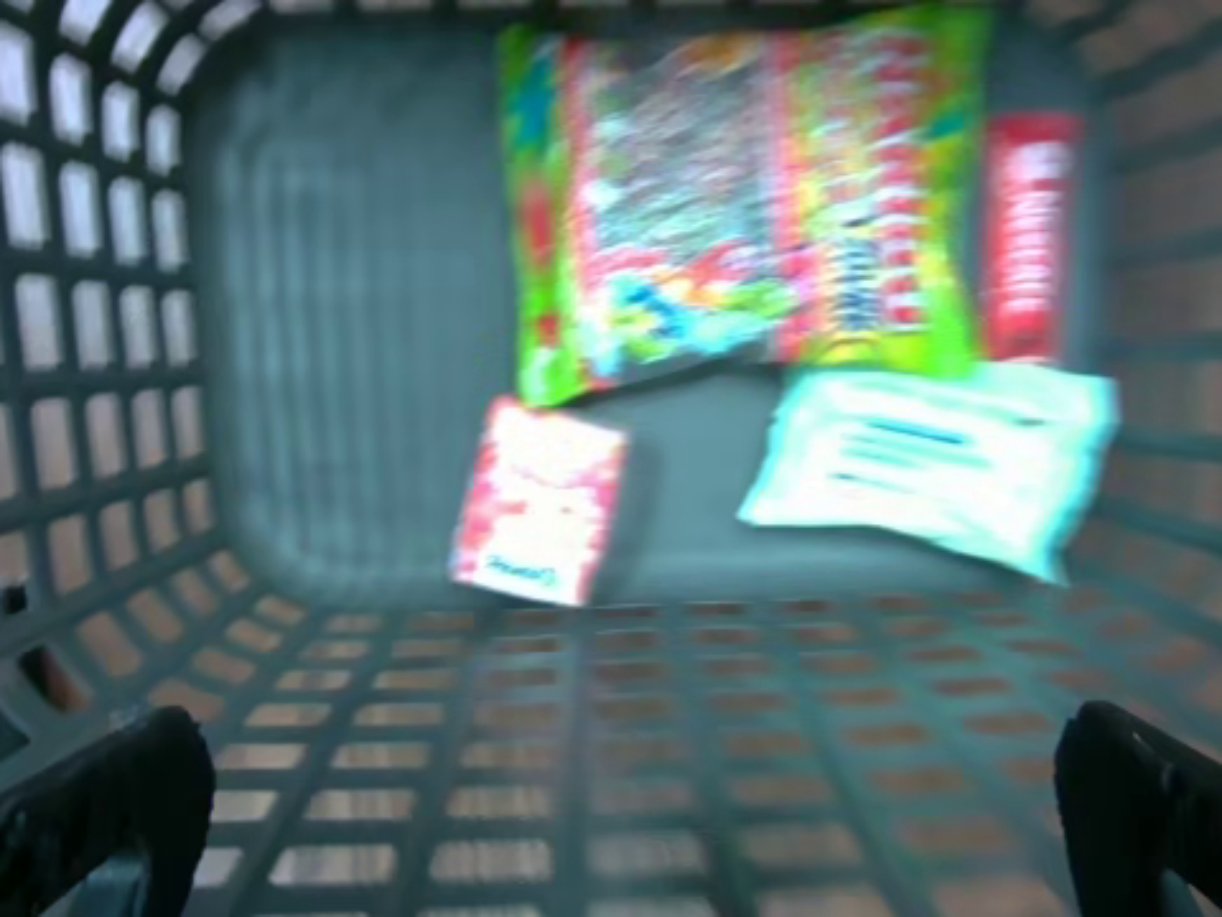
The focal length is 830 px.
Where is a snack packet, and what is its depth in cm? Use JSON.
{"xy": [538, 513], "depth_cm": 31.1}
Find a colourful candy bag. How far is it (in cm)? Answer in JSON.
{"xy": [734, 164], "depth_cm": 29.8}
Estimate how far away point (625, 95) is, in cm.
29.9
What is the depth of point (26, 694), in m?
0.223
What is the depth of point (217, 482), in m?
0.326
